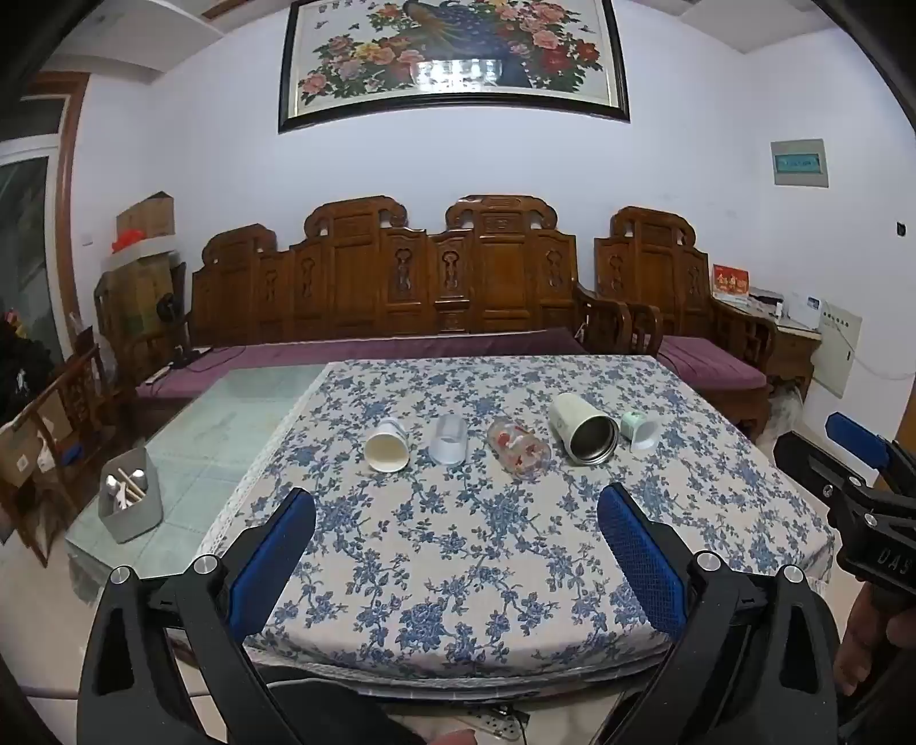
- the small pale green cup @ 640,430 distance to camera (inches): 22.0
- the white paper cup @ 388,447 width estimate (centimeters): 7.6
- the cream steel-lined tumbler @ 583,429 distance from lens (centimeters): 54.2
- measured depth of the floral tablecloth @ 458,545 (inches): 16.2
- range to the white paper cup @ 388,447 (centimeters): 53.7
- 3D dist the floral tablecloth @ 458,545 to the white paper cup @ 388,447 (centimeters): 19.7
